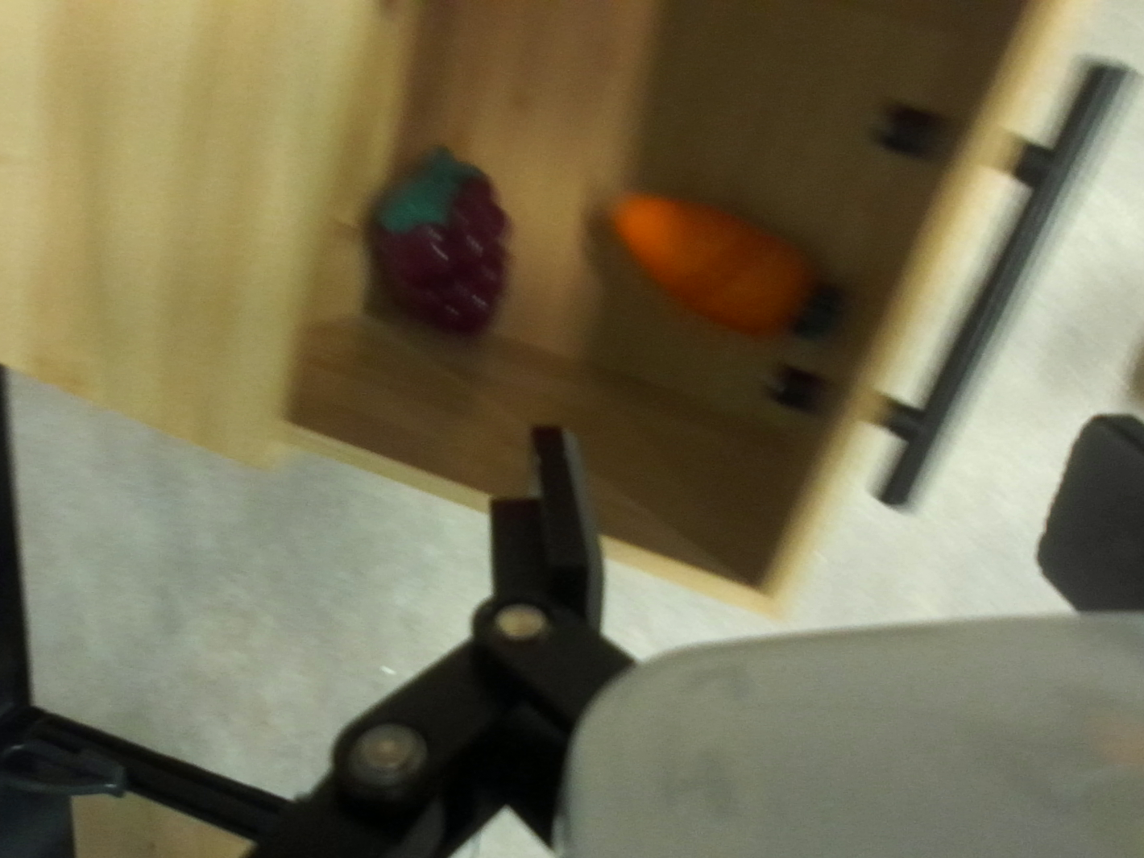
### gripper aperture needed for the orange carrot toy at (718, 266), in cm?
About 3.6 cm

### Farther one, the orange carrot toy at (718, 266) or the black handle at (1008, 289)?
The orange carrot toy

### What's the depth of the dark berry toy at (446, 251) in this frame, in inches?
About 12.8 in

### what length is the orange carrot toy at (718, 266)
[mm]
About 75 mm

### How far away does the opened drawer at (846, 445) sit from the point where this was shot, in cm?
About 19.9 cm

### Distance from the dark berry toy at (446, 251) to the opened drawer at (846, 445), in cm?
About 17.6 cm

